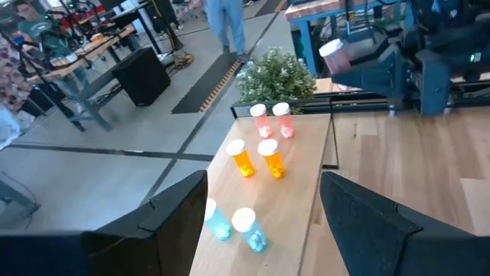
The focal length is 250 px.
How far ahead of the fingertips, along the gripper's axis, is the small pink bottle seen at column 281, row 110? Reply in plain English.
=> The approach-axis offset between the TCP and the small pink bottle seen at column 281, row 110 is 30.3 cm.
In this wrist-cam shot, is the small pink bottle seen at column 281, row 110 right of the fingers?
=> Yes.
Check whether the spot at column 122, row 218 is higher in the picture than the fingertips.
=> No.
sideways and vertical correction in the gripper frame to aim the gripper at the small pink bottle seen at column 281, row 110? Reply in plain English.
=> In the gripper frame, pointing the fingers straight at the small pink bottle seen at column 281, row 110 calls for a shift of 4.6 cm to the right and 3.9 cm down.
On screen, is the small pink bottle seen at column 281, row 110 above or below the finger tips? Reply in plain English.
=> The small pink bottle seen at column 281, row 110 appears above the finger tips in the picture.
